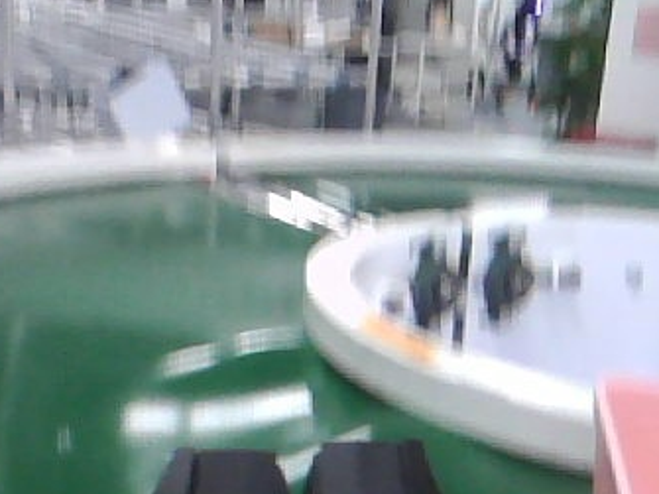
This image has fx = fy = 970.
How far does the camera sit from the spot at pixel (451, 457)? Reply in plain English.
The picture puts the spot at pixel (451, 457) at a depth of 587 millimeters.

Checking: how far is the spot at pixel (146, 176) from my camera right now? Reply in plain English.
The spot at pixel (146, 176) has a depth from the camera of 1356 millimeters.

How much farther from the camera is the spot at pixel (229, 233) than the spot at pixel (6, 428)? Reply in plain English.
The distance from the camera to the spot at pixel (229, 233) minus the distance to the spot at pixel (6, 428) comes out to 502 millimeters.

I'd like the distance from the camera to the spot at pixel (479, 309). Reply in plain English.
From where the picture was taken, the spot at pixel (479, 309) is about 1063 millimeters away.

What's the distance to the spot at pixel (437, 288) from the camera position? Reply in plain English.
The spot at pixel (437, 288) is at a depth of 989 millimeters.

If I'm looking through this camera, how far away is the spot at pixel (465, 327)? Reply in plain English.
The z-distance from the camera to the spot at pixel (465, 327) is 1057 millimeters.

